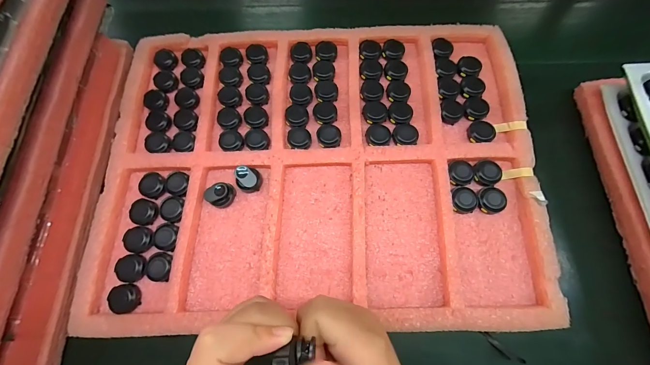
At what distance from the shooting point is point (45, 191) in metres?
0.28

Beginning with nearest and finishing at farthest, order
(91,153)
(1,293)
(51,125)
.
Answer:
(1,293) < (51,125) < (91,153)

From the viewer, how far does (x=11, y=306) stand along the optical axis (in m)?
0.25

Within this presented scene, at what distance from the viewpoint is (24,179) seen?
25.8 centimetres

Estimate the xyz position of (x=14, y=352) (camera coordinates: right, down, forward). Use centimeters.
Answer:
(-28.5, 15.7, 25.9)

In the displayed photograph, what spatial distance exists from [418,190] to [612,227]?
0.727 ft

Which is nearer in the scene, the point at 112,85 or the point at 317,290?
the point at 317,290

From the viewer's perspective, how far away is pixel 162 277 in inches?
11.96

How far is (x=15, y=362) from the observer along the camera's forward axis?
0.26m

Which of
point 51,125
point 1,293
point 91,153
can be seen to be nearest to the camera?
point 1,293

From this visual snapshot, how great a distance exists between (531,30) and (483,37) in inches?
22.39

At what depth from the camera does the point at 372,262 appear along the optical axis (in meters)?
0.31

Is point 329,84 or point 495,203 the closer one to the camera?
point 495,203

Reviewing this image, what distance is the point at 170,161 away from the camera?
343mm

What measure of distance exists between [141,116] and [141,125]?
0.01 metres

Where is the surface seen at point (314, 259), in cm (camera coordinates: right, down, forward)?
(-1.2, 8.6, 31.4)

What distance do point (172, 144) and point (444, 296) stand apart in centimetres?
35.9

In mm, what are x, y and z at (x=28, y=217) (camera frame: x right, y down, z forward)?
(-275, 33, 261)

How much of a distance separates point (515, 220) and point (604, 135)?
0.15m

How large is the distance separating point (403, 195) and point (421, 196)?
0.066ft

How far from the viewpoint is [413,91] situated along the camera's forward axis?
1.216 ft

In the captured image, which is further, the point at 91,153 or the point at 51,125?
the point at 91,153

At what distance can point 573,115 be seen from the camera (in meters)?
0.36
